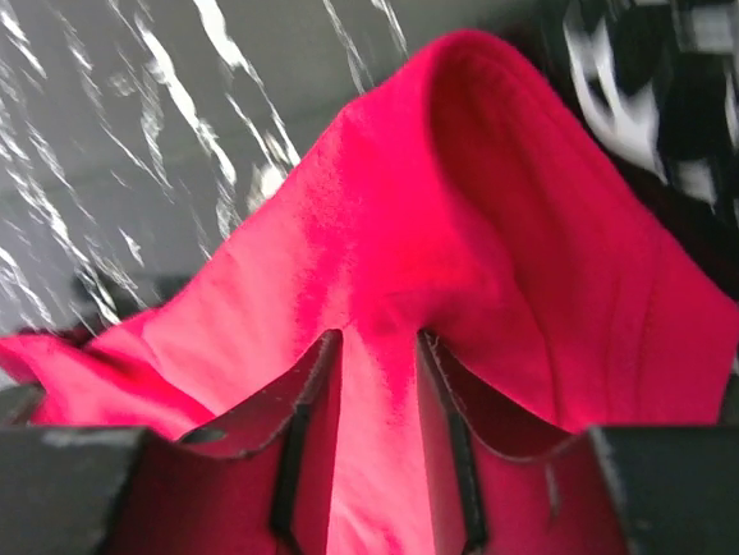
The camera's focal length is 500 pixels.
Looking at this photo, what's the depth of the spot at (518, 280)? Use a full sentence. The camera depth at the spot at (518, 280) is 4.6 in.
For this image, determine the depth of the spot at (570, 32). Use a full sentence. The distance between the camera and the spot at (570, 32) comes out to 3.7 in.
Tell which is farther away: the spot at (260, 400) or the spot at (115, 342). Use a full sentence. Comparing how far the spot at (260, 400) and the spot at (115, 342) are from the camera, the farther is the spot at (115, 342).
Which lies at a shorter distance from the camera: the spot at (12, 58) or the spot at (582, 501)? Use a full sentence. When the spot at (12, 58) and the spot at (582, 501) are compared by distance to the camera, the closer is the spot at (582, 501).
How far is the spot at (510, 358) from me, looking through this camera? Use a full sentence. Relative to the camera, the spot at (510, 358) sits at a depth of 5.0 in.
